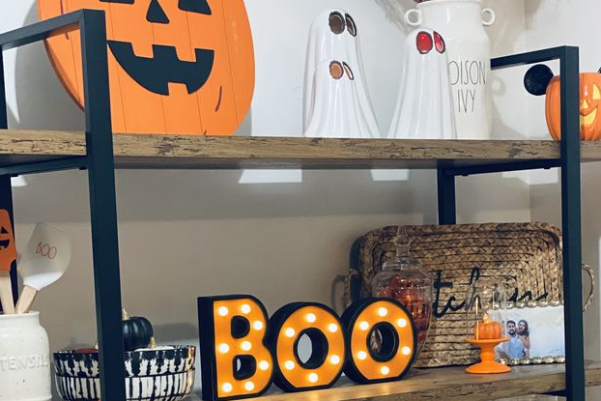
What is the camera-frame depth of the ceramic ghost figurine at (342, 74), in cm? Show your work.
Opposite edges: (342, 11), (342, 138)
Real span parallel to the image plane: about 19.2 cm
Apparent span = 138 - 11 = 127 px
Focal length: about 1170 px
Distance from the camera = focal length * real span / apparent span = 1170 * 19.2 / 127 = 176.9 cm
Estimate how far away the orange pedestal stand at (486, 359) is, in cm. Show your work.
Opposite edges: (466, 368), (510, 368)
Real span parallel to the image plane: about 7.0 cm
Apparent span = 510 - 466 = 44 px
Distance from the camera = focal length * real span / apparent span = 1170 * 7.0 / 44 = 186.1 cm
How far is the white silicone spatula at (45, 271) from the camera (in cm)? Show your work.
Opposite edges: (60, 229), (17, 313)
Real span parallel to the image plane: about 12.3 cm
Apparent span = sqrt((60 - 17)^2 + (313 - 229)^2) = 94 px
Distance from the camera = focal length * real span / apparent span = 1170 * 12.3 / 94 = 153.1 cm
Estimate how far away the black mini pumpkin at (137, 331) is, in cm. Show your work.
Opposite edges: (136, 316), (136, 350)
Real span parallel to the image plane: about 4.5 cm
Apparent span = 350 - 316 = 34 px
Distance from the camera = focal length * real span / apparent span = 1170 * 4.5 / 34 = 154.9 cm
